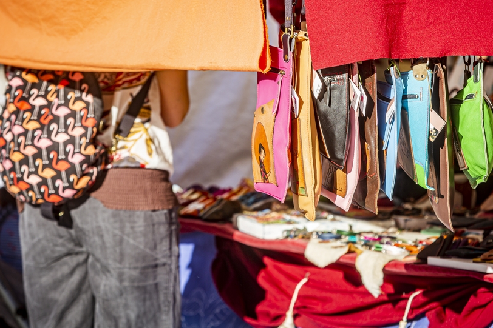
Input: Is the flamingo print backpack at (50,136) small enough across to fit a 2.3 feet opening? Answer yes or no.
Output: yes
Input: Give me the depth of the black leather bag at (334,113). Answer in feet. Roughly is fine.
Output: 6 feet
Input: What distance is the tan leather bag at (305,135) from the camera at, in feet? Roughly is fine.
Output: 6 feet
